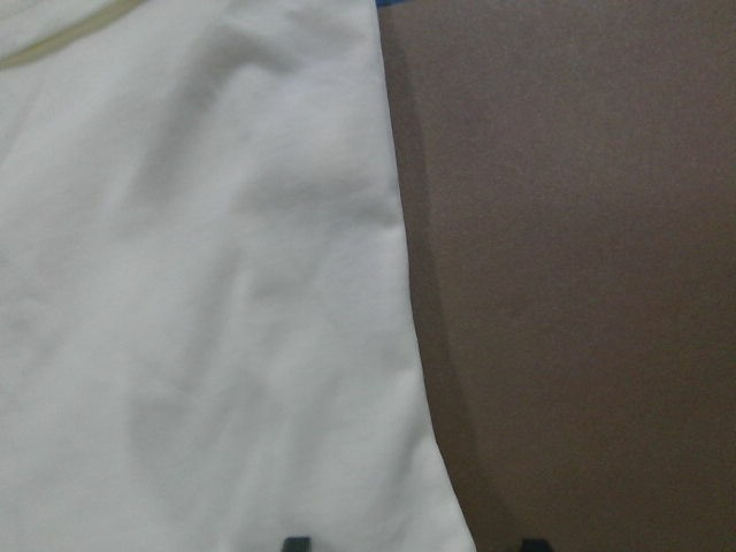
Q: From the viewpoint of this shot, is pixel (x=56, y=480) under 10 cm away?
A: Nope.
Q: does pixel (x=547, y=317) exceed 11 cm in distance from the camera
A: Yep.
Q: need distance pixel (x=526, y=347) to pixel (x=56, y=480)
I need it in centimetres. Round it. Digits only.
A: 16
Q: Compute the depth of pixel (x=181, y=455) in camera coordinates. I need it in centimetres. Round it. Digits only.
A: 17
